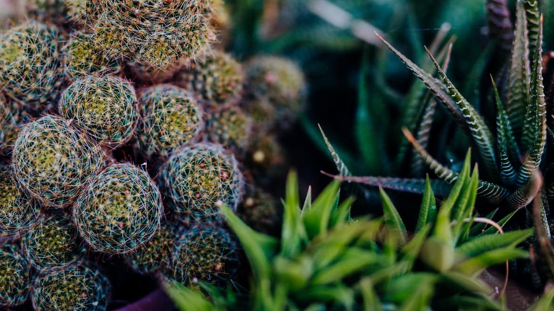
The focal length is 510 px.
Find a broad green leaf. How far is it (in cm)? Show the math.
Position in the image: (393, 218)
Edge pixels: (380, 188), (404, 243)
Apparent size = √((404 − 380)² + (243 − 188)²) = 60 px
True size ≈ 1.6 cm
Distance from the camera = focal length × true size / apparent size = 510 × 1.6 / 60 = 13.6 cm
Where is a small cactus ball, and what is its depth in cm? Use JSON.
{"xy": [147, 5], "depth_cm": 14.0}
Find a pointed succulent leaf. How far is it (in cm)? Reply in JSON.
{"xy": [518, 62], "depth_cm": 15.4}
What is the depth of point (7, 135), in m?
0.155
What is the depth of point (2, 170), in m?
0.148
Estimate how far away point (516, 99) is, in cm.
15.6
